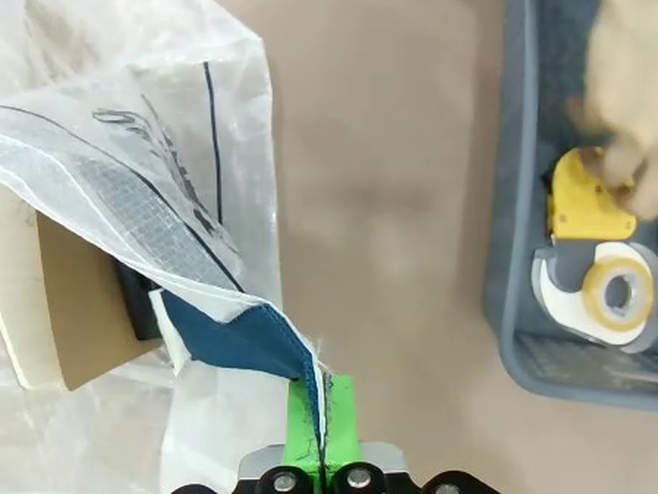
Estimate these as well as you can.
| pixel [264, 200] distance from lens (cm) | 35.6 |
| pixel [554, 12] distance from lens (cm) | 35.0 |
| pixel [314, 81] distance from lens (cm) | 37.0 |
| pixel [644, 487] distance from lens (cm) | 33.2 |
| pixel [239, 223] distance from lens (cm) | 34.9 |
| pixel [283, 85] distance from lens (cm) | 37.3 |
